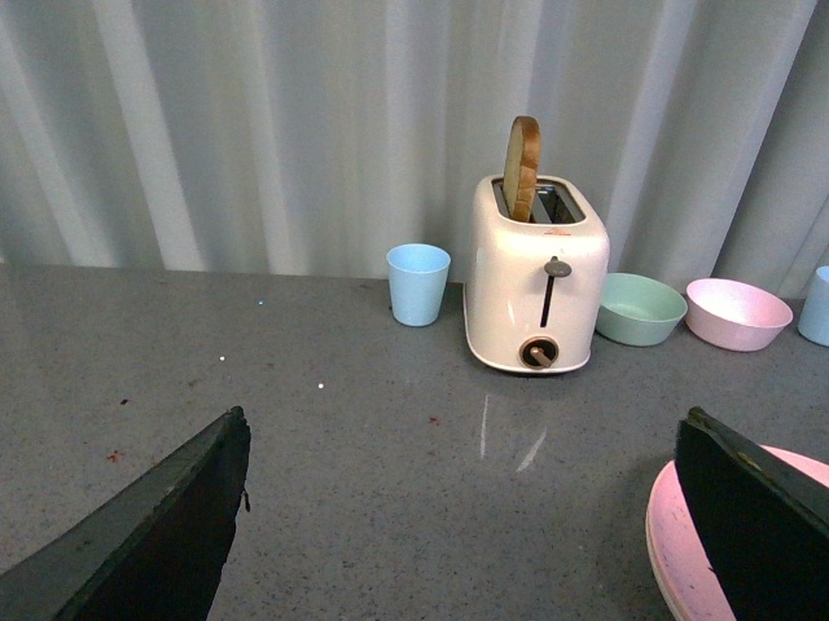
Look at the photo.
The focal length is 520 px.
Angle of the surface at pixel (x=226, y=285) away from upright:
90°
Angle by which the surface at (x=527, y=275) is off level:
88°
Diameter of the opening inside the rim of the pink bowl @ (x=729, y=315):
11.0 cm
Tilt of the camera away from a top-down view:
59°
